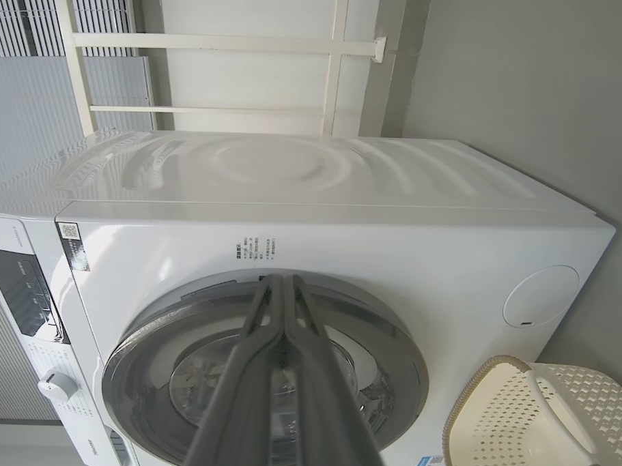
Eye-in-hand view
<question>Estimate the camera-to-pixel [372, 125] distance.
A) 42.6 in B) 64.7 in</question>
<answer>A)</answer>
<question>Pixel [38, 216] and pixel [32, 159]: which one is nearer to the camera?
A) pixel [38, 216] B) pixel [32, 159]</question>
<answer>A)</answer>
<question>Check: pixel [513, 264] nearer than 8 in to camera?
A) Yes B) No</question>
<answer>B)</answer>
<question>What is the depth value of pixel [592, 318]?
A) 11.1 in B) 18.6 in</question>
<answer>B)</answer>
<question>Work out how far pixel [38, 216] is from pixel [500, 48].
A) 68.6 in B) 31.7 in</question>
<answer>B)</answer>
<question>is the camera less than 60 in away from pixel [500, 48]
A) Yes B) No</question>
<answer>A)</answer>
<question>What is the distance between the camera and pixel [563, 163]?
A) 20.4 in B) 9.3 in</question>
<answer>A)</answer>
